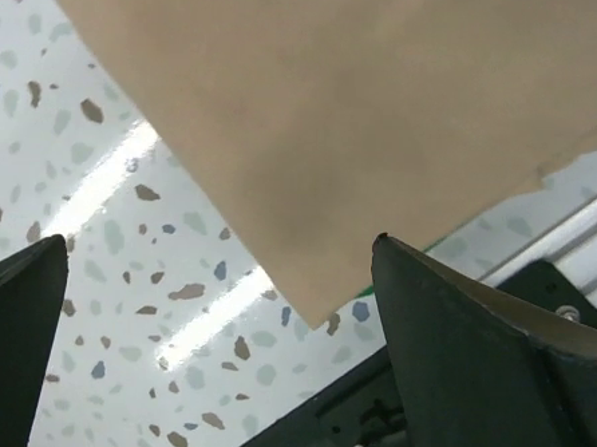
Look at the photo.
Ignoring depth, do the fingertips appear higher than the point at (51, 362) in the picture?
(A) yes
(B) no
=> A
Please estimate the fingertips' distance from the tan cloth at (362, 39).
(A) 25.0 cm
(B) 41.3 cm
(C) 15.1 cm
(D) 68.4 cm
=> C
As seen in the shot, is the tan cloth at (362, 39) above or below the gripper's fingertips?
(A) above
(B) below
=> A
